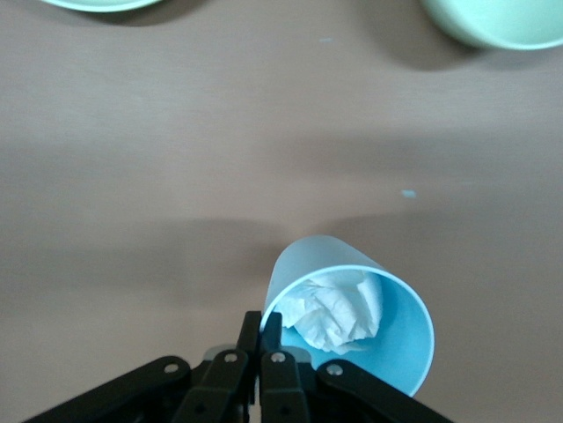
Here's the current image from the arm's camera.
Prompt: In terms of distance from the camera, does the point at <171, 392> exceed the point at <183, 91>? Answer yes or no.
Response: no

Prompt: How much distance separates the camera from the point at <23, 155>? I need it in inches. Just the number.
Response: 10.0

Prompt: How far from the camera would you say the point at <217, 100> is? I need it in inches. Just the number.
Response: 9.9

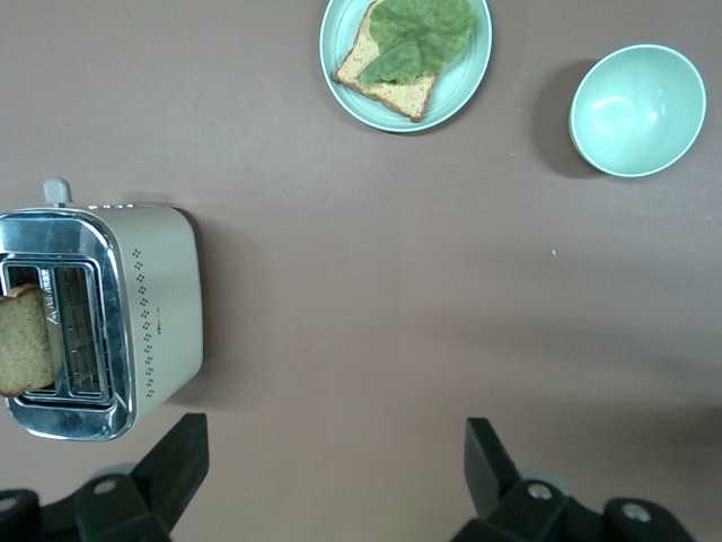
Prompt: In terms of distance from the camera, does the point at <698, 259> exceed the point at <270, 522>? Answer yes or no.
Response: no

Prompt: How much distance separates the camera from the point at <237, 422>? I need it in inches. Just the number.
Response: 25.4

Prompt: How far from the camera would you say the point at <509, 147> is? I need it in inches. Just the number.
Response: 21.0

